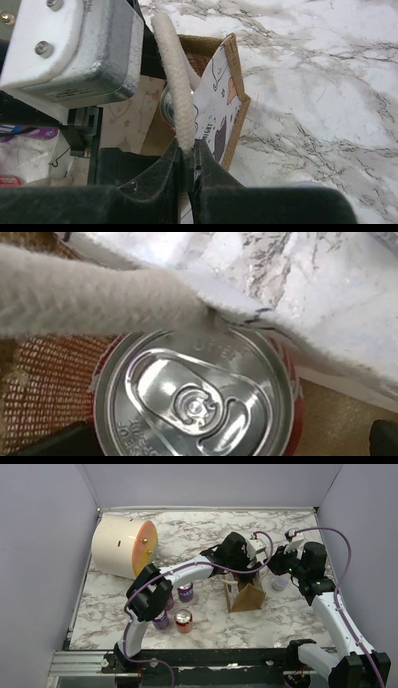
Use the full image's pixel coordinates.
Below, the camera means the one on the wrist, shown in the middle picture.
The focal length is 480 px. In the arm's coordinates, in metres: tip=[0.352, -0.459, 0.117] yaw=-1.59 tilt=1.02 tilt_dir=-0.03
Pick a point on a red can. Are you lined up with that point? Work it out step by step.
Red can: at (196, 418)
Where the gripper would land if lowered straight down: (231, 431)
Error right in the picture ≈ -0.009 m
Error up in the picture ≈ 0.003 m
Picture right, in the arm's axes = (cos(yaw), sin(yaw)) = (cos(-1.59), sin(-1.59)) = (-0.019, -1.000)
Picture up, in the arm's axes = (-sin(yaw), cos(yaw)) = (1.000, -0.019)
Move = error right × picture right + error up × picture up = -0.009 × (-0.019, -1.000) + 0.003 × (1.000, -0.019) = (0.003, 0.009) m
Goal = tip + move = (0.352, -0.459) + (0.003, 0.009) = (0.355, -0.450) m
Length of the move = √(0.003² + 0.009²) = 0.009 m
Lined up (within 0.02 m)? 0.009 < 0.02, so yes
